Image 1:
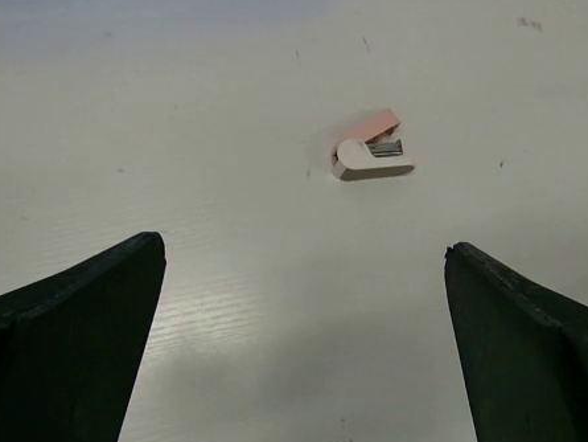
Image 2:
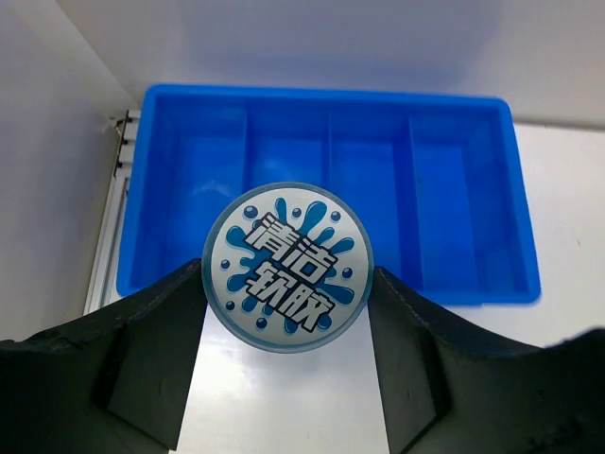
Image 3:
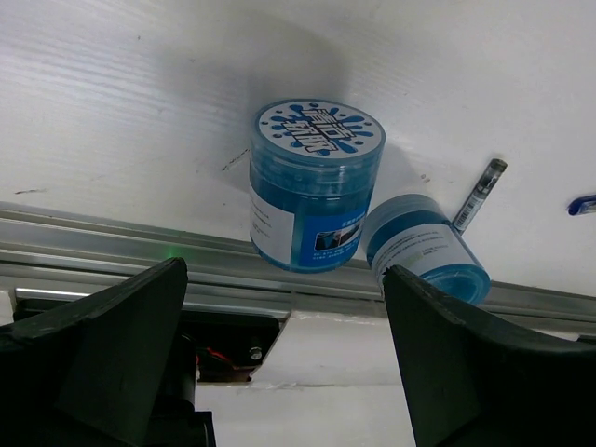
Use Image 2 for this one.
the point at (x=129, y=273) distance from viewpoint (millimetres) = 290
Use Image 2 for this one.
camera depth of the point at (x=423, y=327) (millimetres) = 82
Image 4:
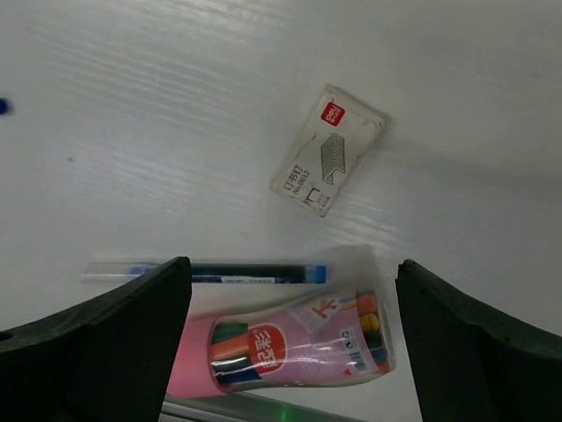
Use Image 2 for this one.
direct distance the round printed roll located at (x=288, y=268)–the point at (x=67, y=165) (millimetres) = 328
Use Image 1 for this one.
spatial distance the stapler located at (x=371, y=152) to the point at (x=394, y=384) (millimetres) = 174
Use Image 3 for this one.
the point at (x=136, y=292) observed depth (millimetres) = 105
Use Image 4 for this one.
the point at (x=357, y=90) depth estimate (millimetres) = 183
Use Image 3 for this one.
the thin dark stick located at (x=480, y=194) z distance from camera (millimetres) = 260
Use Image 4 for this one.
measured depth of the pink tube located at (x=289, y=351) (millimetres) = 201
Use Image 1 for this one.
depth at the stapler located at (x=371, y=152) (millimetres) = 403
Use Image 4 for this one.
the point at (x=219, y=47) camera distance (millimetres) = 185
